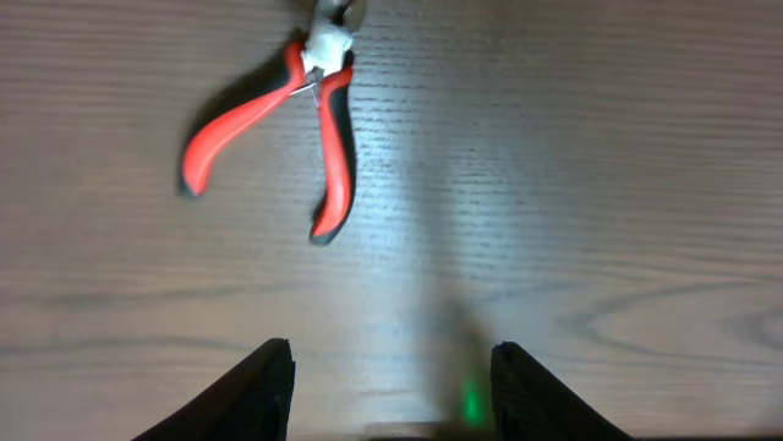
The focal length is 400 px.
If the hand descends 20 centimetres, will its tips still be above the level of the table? no
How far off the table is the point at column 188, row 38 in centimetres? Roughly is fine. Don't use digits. zero centimetres
